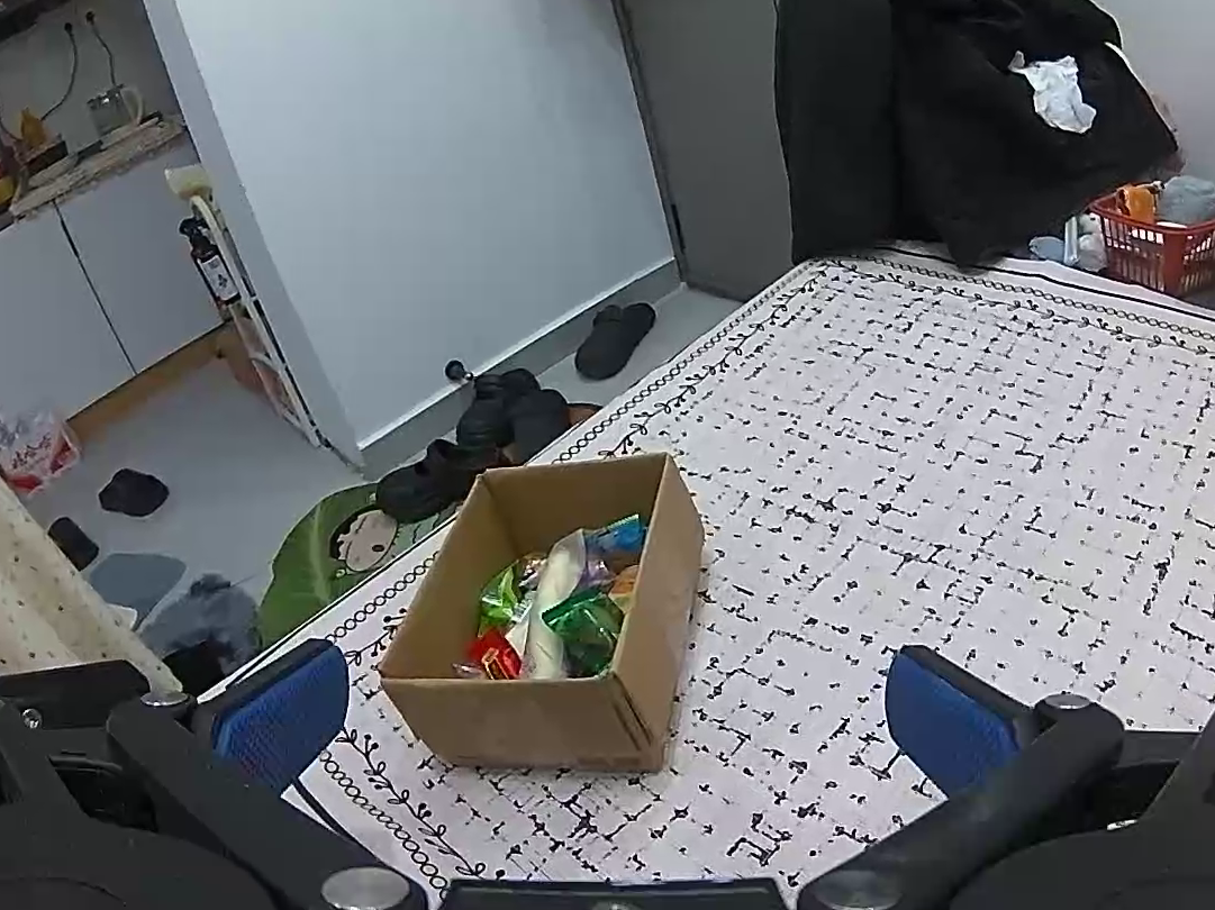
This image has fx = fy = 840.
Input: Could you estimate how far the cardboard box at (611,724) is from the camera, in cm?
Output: 45 cm
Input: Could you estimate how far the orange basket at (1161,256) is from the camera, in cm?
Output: 71 cm
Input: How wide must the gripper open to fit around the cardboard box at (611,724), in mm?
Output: 182 mm
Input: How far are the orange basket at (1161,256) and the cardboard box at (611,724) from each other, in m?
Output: 0.71 m
